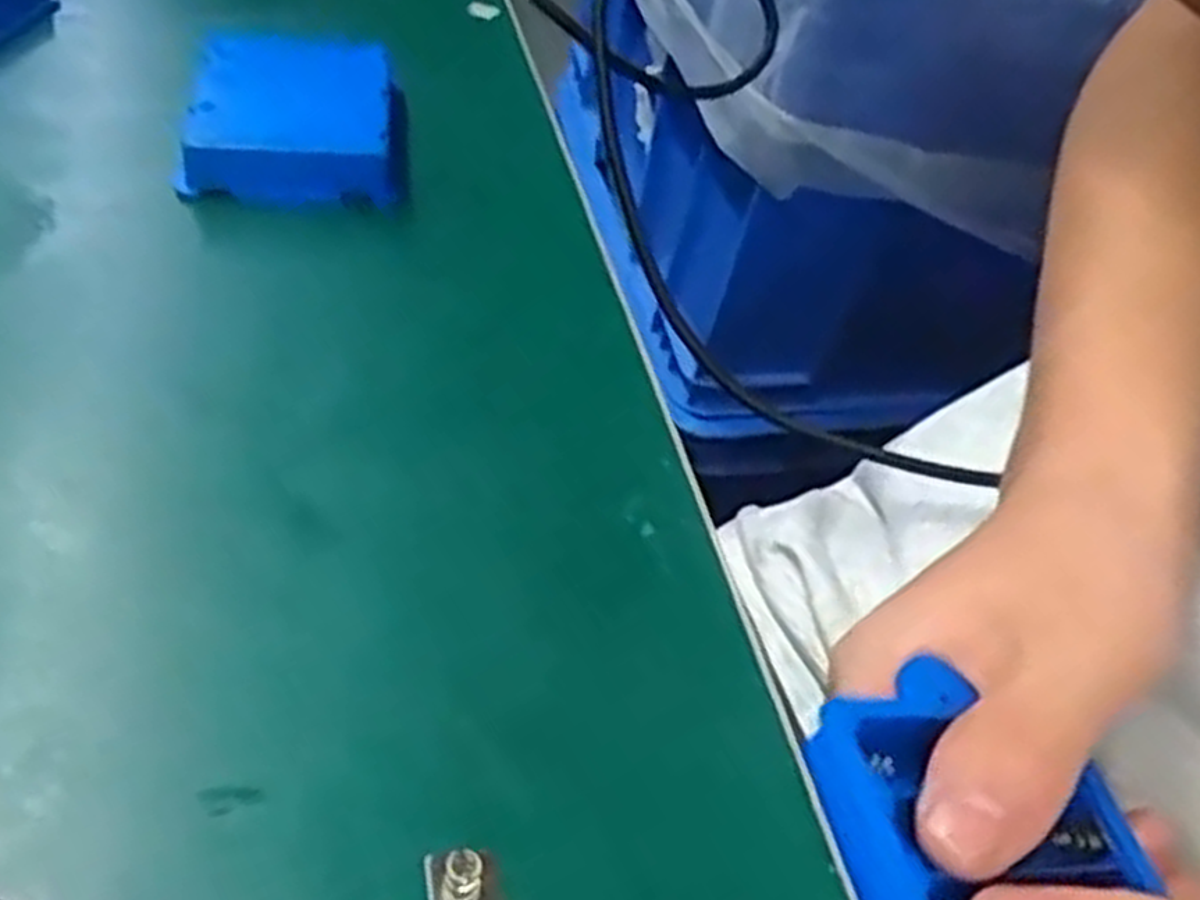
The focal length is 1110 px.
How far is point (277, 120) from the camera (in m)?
0.327
